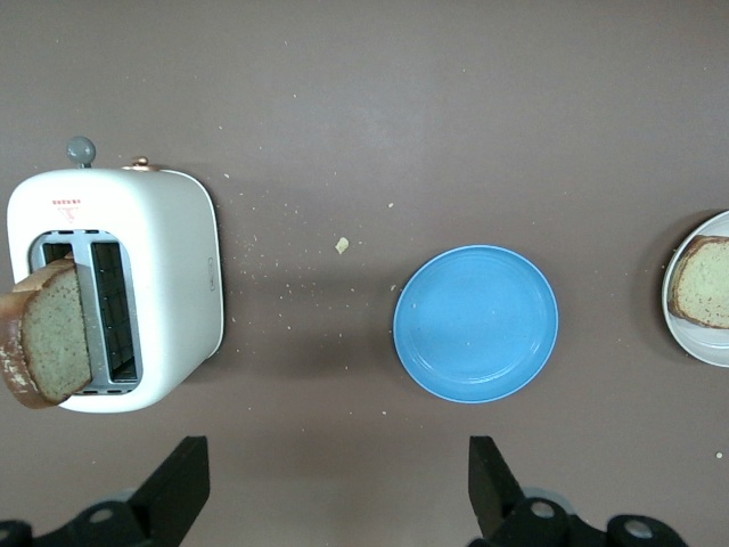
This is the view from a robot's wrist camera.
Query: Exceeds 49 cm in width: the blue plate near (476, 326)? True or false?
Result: false
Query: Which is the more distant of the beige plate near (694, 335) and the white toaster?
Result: beige plate
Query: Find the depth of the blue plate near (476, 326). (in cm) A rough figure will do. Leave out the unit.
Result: 55
